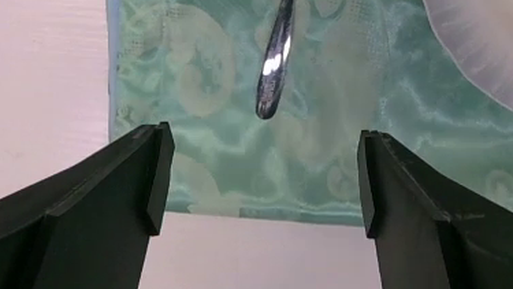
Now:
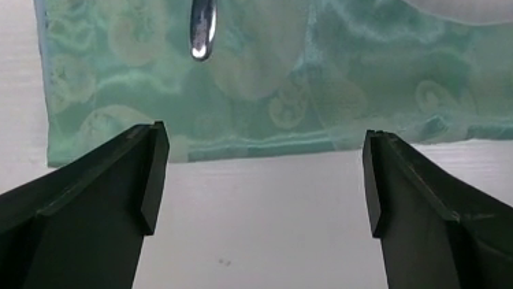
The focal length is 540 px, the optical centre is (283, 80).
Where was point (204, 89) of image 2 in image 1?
[264, 149]
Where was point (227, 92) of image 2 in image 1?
[287, 154]
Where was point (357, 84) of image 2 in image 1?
hidden
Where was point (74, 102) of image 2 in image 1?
hidden
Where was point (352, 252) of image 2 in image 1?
out of view
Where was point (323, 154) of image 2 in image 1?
hidden
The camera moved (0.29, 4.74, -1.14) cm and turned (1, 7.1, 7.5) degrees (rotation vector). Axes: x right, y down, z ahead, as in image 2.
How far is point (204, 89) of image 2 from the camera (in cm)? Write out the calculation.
In image 1: (264, 149)
Lens distortion: small
With the camera's turn undone = (264, 149) rotated by (-1, -7.1, -7.5) degrees = (206, 166)
Shift in y = 166 - 89 = 77 px
Pixels from centre = 166 - 80 = 86 px
Depth = (focal length * move down - pixels from centre * move ahead) / shift = (540 * 4.74 - 86 * (-1.14)) / 77 = (2559.6 - (-98.04)) / 77 = 2657.64 / 77 = 34.5 cm
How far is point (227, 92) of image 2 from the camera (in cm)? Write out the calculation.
In image 1: (287, 154)
Lens distortion: small
With the camera's turn undone = (287, 154) rotated by (-1, -7.1, -7.5) degrees = (230, 167)
Shift in y = 167 - 92 = 75 px
Pixels from centre = 167 - 80 = 87 px
Depth = (focal length * move down - pixels from centre * move ahead) / shift = (540 * 4.74 - 87 * (-1.14)) / 75 = (2559.6 - (-99.18)) / 75 = 2658.78 / 75 = 35.5 cm
